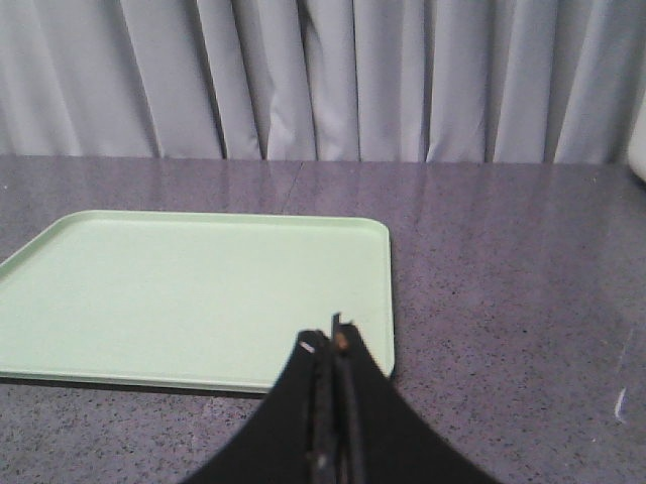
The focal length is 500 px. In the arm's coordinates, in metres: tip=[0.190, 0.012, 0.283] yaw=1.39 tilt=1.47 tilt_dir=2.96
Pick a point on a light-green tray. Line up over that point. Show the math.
Light-green tray: pixel (193, 292)
Spot straight below the gripper: below the image
Gap right in the image ≈ -0.128 m
Gap up in the image ≈ 0.286 m
Image right, in the arm's axes = (cos(yaw), sin(yaw)) = (cos(1.39), sin(1.39)) = (0.180, 0.984)
Image up, in the arm's axes = (-sin(yaw), cos(yaw)) = (-0.984, 0.180)
Move = gap right · image right + gap up · image up = -0.128 · (0.180, 0.984) + 0.286 · (-0.984, 0.180) = (-0.304, -0.074) m
Target = tip + move = (0.190, 0.012) + (-0.304, -0.074) = (-0.114, -0.062) m
Length of the move = √((-0.304)² + (-0.074)²) = 0.313 m
Lined up before moving (within 0.02 m)? 0.313 ≥ 0.02, so no
